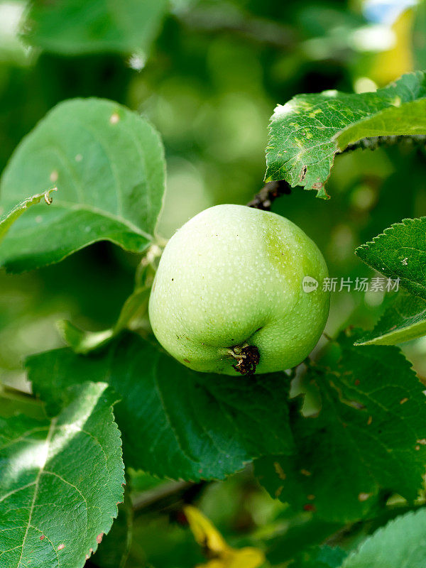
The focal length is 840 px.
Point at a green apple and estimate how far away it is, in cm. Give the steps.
Pixel: (238, 292)
Endpoints: (149, 302), (321, 284)
Apparent size = √((321 − 149)² + (302 − 284)²) = 173 px
True size ≈ 5.9 cm
Depth = focal length × true size / apparent size = 840 × 5.9 / 173 = 28.6 cm
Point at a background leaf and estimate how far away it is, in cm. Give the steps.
Pixel: (176, 409)
Endpoints: (27, 364), (291, 443)
Apparent size = √((291 − 27)² + (443 − 364)²) = 276 px
True size ≈ 10.8 cm
Depth = focal length × true size / apparent size = 840 × 10.8 / 276 = 32.9 cm
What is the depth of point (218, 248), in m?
0.279
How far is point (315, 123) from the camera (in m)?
0.282
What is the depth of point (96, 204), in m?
0.363
